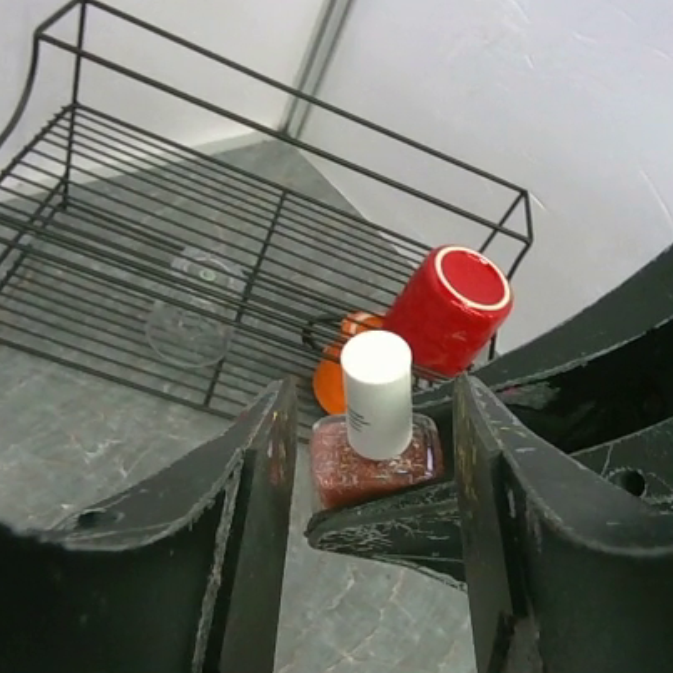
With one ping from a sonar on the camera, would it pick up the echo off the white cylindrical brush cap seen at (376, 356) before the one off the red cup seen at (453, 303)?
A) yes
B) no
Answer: A)
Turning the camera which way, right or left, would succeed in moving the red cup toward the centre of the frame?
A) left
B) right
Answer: B)
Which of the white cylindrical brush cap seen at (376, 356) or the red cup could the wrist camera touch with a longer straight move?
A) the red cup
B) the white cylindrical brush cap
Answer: A)
